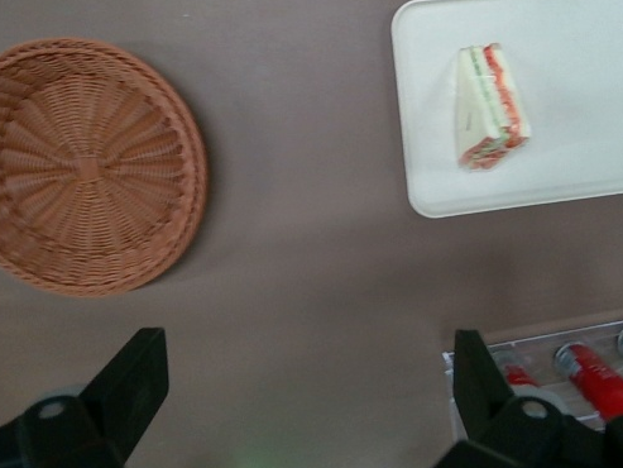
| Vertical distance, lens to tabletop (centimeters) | 60.3 |
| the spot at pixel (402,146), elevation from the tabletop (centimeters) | 0.0 |
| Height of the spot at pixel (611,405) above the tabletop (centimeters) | 12.7 |
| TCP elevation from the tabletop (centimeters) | 45.0 |
